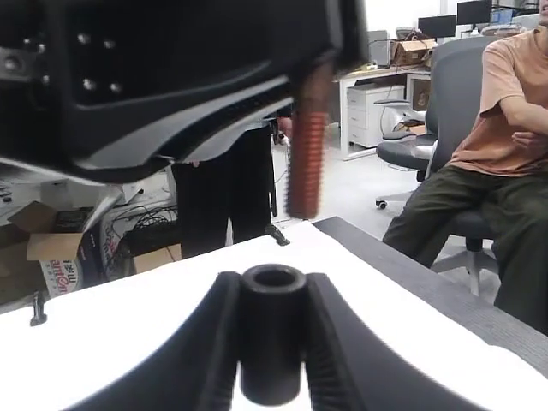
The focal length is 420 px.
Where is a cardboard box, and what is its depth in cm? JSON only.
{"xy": [406, 53], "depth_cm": 331.9}
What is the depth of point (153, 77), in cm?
10.8
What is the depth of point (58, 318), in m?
0.619
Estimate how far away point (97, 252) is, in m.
1.896
